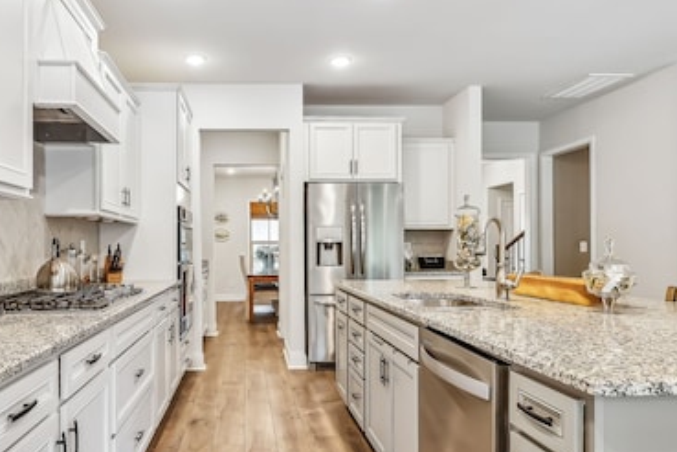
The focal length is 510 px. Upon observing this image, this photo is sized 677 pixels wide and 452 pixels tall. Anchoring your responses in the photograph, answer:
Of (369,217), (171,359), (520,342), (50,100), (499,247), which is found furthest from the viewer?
(369,217)

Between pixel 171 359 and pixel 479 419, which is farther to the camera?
pixel 171 359

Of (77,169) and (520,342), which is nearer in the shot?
(520,342)

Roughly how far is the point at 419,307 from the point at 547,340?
0.76 m

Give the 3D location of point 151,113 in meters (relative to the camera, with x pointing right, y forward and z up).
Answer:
(-1.53, 4.02, 0.91)

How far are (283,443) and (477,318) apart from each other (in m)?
1.60

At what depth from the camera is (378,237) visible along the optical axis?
496 cm

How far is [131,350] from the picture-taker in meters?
2.18

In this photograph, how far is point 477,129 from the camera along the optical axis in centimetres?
545

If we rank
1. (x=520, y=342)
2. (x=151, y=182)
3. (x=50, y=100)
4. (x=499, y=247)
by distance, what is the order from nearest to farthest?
(x=520, y=342)
(x=50, y=100)
(x=499, y=247)
(x=151, y=182)

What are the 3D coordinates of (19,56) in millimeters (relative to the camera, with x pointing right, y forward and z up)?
(-1128, 1692, 599)

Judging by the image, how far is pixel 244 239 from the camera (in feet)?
34.5

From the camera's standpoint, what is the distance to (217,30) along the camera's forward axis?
367 cm

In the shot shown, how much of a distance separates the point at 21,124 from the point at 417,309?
5.39 ft

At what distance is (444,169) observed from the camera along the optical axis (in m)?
5.71

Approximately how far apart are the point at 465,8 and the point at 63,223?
2.98 metres

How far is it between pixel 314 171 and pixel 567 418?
162 inches

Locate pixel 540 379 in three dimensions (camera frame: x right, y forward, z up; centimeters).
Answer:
(44, 122, -35)

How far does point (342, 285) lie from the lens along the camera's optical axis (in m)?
3.54

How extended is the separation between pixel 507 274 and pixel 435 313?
610 millimetres

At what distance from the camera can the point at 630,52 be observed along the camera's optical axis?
4685mm

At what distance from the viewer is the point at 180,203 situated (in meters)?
4.07

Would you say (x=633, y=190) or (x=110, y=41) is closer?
(x=110, y=41)
